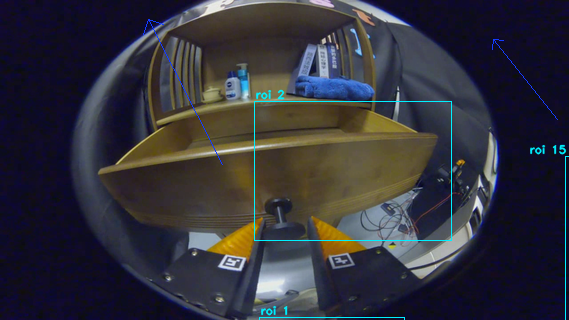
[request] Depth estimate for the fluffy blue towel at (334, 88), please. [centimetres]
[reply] 25.3cm
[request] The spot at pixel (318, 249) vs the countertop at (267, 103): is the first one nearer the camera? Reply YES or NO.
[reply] YES
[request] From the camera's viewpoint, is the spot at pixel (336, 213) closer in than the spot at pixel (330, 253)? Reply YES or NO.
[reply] NO
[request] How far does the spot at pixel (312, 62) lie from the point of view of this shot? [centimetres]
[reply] 37.2cm
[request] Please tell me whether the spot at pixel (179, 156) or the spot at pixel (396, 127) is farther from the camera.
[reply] the spot at pixel (396, 127)
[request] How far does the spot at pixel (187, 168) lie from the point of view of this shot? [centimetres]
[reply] 10.2cm
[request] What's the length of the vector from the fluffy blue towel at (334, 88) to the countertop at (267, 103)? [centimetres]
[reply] 14.5cm
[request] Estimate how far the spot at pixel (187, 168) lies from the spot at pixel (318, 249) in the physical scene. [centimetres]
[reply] 12.6cm
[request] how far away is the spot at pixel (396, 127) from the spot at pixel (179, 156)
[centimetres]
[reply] 33.1cm
